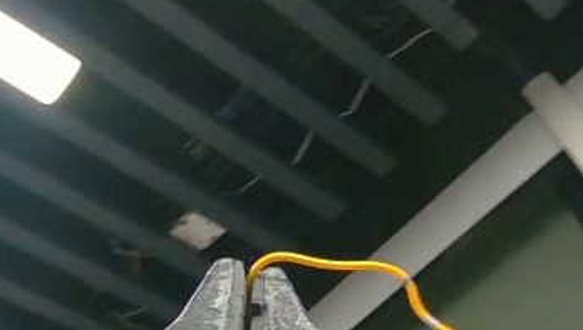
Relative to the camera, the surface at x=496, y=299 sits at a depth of 1.2 m.
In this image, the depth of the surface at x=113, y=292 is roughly 1.4 m.
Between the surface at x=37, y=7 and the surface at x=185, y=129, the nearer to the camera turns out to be the surface at x=37, y=7.
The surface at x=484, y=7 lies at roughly 1.3 m from the camera.
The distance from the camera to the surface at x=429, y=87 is 1.3 m.
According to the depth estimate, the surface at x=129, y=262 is 1.4 m from the camera.
